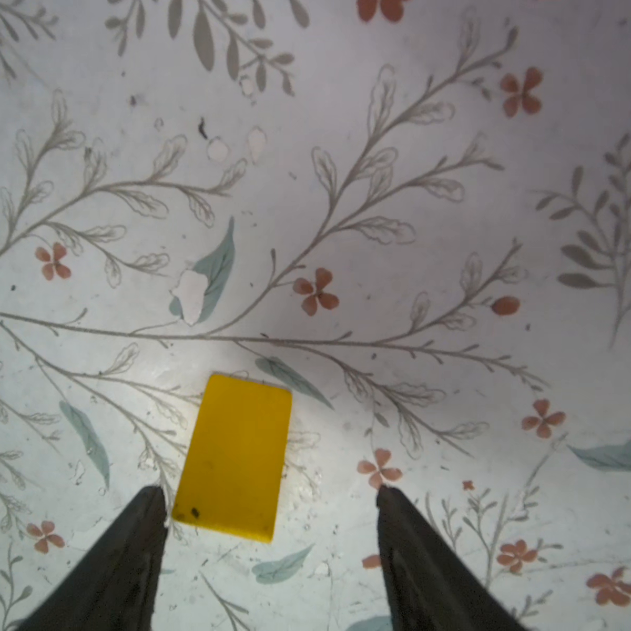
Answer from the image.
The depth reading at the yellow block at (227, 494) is 10.0 centimetres.
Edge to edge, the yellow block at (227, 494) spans 2.8 centimetres.
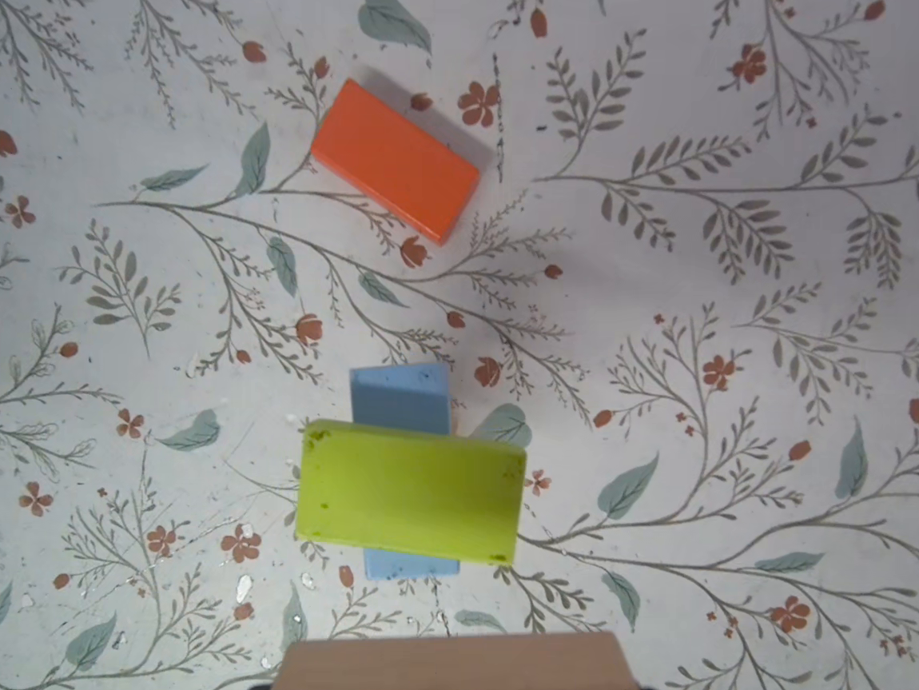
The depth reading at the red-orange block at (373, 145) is 20.5 centimetres.
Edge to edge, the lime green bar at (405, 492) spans 3.0 centimetres.
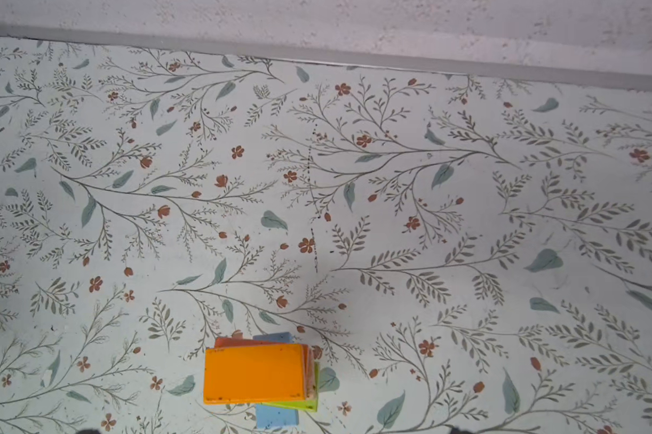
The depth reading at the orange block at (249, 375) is 20.4 centimetres.
